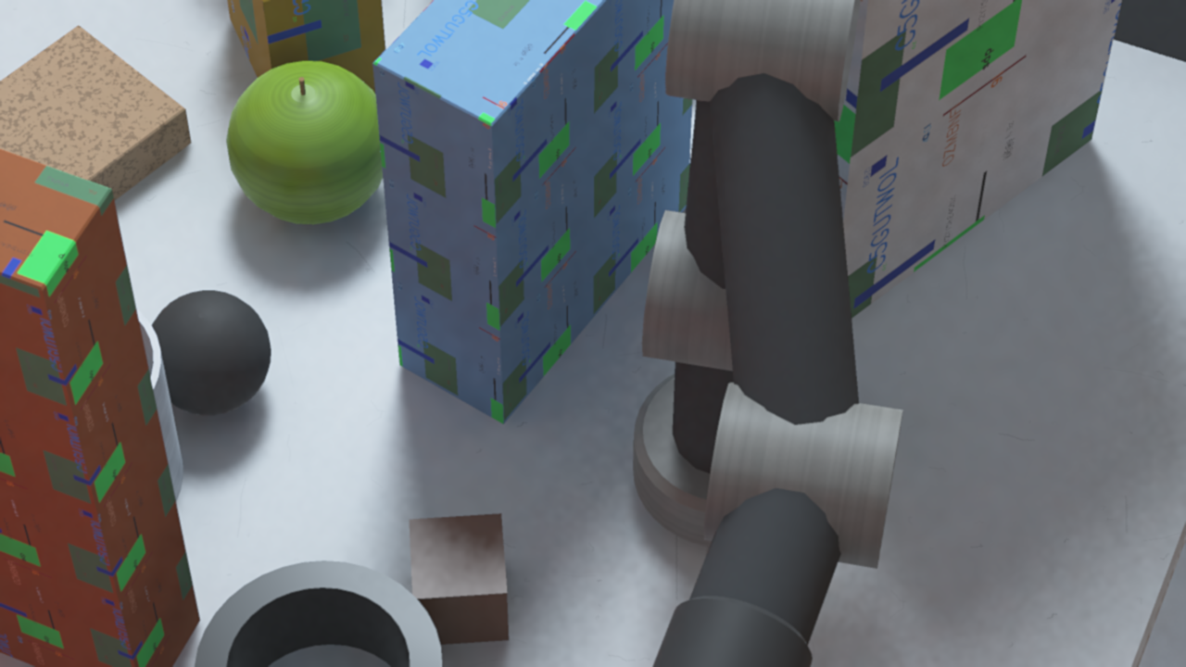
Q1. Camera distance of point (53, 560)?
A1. about 3.9 feet

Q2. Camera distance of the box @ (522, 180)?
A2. about 4.1 feet

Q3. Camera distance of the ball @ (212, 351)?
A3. about 4.4 feet

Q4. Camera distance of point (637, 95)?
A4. about 4.3 feet

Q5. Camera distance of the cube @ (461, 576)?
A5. about 4.2 feet

